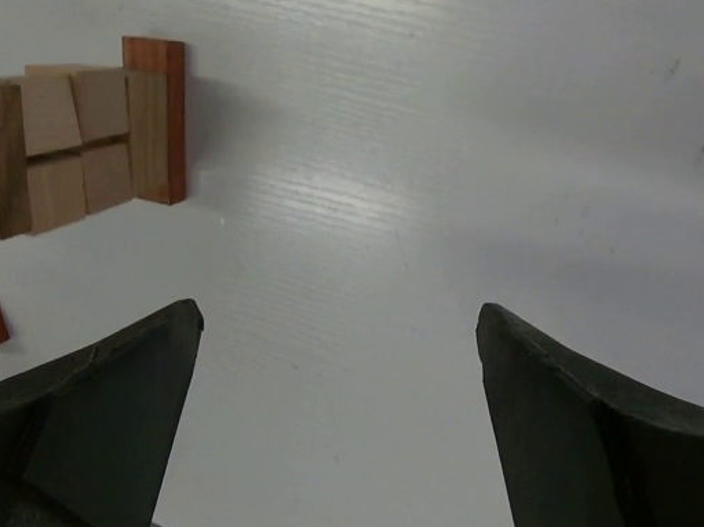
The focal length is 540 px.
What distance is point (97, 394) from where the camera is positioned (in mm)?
96

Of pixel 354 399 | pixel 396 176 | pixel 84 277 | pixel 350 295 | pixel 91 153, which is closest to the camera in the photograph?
pixel 91 153

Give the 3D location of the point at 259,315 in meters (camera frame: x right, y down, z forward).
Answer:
(-0.056, 0.032, 0.333)

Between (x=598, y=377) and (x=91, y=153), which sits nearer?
(x=598, y=377)

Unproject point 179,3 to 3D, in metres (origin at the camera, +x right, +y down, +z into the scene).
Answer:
(-0.090, -0.136, 0.278)

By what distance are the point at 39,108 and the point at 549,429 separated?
0.719 ft

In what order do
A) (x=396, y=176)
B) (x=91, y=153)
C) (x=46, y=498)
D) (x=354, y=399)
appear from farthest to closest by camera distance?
(x=354, y=399) → (x=396, y=176) → (x=91, y=153) → (x=46, y=498)

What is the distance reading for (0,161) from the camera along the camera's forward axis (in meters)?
0.202

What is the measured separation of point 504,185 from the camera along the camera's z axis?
256mm

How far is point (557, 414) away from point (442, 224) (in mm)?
187

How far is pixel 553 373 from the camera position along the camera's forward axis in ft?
0.310

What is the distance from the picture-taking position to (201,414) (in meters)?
0.381

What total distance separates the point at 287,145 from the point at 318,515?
0.254 metres

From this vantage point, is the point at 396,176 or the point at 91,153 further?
the point at 396,176

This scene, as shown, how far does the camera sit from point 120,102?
25.4cm

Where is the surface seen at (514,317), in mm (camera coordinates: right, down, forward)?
(39, 13, 130)

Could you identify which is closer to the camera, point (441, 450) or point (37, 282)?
point (441, 450)

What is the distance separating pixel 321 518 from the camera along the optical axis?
37.7 cm

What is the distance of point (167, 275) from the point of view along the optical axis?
0.347 metres

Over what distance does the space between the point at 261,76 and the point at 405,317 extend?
15.0 centimetres

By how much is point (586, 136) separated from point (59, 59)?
296 millimetres

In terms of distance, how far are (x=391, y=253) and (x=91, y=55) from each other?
0.208m

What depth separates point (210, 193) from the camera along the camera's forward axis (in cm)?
31.4
